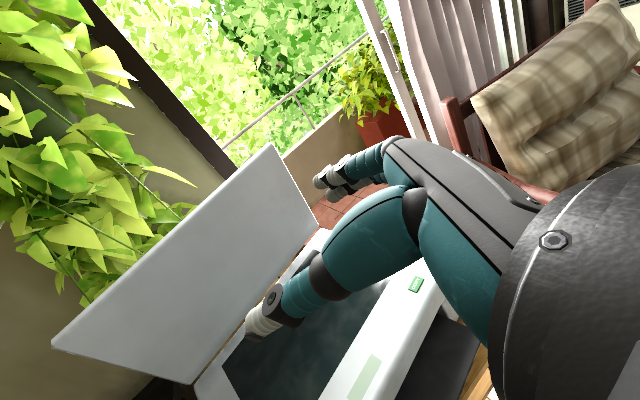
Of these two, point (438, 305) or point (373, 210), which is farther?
point (438, 305)

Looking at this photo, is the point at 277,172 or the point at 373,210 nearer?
the point at 373,210

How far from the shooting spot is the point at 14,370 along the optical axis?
2.018ft

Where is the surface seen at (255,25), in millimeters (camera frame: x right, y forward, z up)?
(-1028, 4187, 2782)

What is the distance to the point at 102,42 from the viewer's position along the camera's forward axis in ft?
1.840

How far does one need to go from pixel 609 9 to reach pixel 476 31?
13.81 inches

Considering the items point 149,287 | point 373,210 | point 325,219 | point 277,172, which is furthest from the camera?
point 325,219

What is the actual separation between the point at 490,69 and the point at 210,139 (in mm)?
1160

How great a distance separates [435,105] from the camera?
99.3 cm

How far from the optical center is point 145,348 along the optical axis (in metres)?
0.447

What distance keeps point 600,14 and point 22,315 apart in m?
1.714

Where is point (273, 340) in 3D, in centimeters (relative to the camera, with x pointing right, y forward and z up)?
(-9.4, 53.2, -28.5)

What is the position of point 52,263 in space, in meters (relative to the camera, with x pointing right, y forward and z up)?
(-0.530, 0.521, -0.126)

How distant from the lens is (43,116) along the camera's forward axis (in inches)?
16.28

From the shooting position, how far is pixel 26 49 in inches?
15.03

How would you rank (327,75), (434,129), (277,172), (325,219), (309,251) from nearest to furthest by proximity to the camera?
(277,172)
(309,251)
(434,129)
(325,219)
(327,75)

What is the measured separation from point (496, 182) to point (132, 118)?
0.766m

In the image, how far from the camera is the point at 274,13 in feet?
13.757

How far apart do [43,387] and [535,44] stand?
254.7 centimetres

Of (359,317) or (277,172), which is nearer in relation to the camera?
(359,317)

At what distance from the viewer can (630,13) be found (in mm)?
1224

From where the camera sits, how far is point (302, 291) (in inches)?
3.84

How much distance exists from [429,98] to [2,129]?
109.2 centimetres
